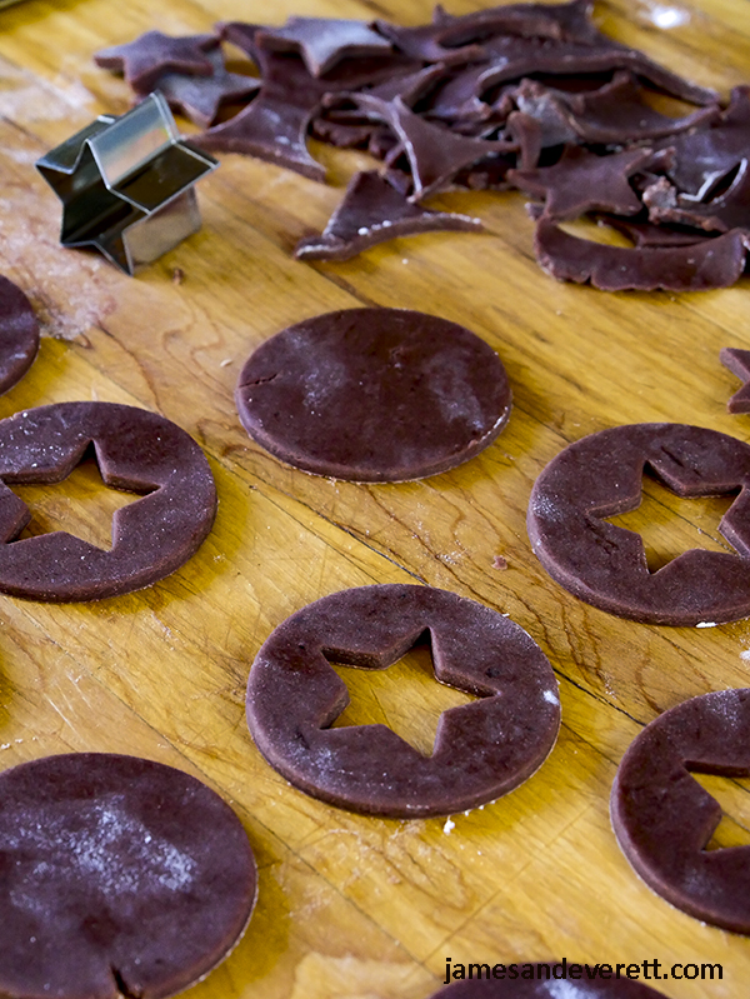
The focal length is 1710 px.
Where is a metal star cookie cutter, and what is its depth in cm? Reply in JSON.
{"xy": [128, 184], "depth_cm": 43.7}
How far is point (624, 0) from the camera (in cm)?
56.6
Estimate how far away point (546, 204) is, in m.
0.466
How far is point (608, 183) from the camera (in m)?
0.471
